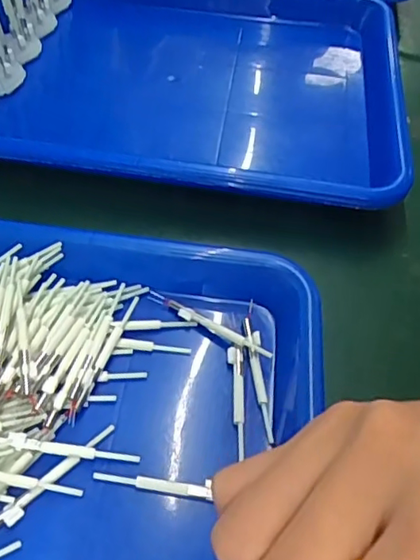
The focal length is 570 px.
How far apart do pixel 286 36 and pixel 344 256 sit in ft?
0.785

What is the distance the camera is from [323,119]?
1.364 ft

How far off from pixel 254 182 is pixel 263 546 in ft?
0.728

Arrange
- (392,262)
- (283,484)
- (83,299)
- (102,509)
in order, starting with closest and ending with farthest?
(283,484) < (102,509) < (83,299) < (392,262)

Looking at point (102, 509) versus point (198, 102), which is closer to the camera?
point (102, 509)

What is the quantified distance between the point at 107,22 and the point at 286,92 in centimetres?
18.0

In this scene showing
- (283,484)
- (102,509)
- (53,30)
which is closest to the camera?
(283,484)

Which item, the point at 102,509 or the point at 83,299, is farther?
the point at 83,299

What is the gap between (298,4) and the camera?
1.568 feet

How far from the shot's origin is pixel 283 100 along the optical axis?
0.428 metres

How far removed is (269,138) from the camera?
0.394m

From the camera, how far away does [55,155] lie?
348 mm

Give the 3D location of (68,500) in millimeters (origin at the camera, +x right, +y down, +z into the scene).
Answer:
(-62, 97, 253)

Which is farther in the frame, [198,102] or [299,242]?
[198,102]

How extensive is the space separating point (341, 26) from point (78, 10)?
0.232 metres

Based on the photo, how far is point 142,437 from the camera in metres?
0.273

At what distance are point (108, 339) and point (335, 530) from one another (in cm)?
16.9

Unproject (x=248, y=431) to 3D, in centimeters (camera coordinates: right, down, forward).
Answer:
(1.8, 7.2, 27.7)

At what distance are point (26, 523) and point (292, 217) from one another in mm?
240

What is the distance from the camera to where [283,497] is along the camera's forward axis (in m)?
0.169

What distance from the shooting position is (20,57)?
417mm

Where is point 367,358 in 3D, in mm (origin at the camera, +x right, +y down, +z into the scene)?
(85, 42, 316)

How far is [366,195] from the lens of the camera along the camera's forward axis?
0.340 meters
